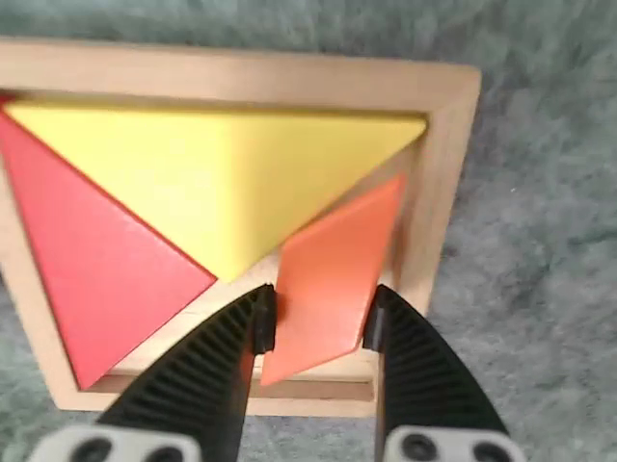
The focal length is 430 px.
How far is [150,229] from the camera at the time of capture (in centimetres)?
11.6

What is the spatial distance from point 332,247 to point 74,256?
7.1 centimetres

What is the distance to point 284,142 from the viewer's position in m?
0.104

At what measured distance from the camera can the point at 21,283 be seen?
0.124 metres

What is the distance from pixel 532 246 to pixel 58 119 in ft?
0.431

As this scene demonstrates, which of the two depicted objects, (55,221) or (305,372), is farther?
(305,372)

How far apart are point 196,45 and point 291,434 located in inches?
5.83

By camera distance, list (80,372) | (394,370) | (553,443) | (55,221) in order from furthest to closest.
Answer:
1. (553,443)
2. (80,372)
3. (55,221)
4. (394,370)

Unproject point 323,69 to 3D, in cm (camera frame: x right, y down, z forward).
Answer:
(0.1, -3.6, 9.6)

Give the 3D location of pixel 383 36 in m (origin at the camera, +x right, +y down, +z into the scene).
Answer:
(0.015, -0.045, 0.101)

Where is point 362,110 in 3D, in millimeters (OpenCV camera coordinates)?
(10, -29, 103)

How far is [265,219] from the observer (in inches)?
4.49

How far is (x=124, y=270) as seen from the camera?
0.399 feet

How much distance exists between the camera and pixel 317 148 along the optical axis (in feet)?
0.344

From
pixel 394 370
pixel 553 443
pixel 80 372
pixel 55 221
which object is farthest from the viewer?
pixel 553 443

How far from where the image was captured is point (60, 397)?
0.148 m

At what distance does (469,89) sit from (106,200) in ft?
0.301

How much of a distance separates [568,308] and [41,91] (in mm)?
162

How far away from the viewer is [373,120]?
4.02 inches

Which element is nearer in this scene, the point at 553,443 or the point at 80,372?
the point at 80,372

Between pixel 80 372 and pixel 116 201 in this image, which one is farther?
pixel 80 372

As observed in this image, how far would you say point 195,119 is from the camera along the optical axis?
101 mm
